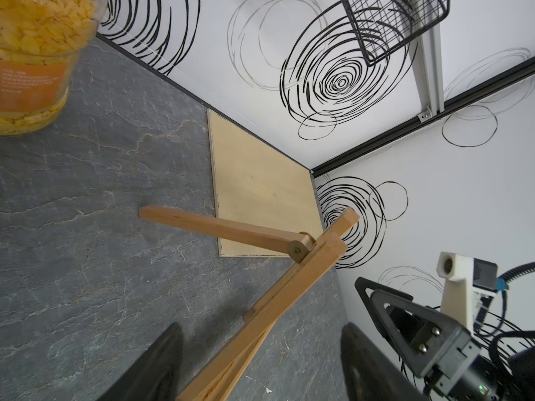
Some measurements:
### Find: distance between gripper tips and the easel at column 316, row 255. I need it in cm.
roughly 7.3 cm

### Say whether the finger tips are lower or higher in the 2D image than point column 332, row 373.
higher

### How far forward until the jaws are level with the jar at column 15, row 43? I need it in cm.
roughly 12.2 cm

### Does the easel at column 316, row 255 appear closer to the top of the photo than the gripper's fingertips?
yes

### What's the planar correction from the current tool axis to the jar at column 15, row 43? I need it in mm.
171 mm left / 110 mm up

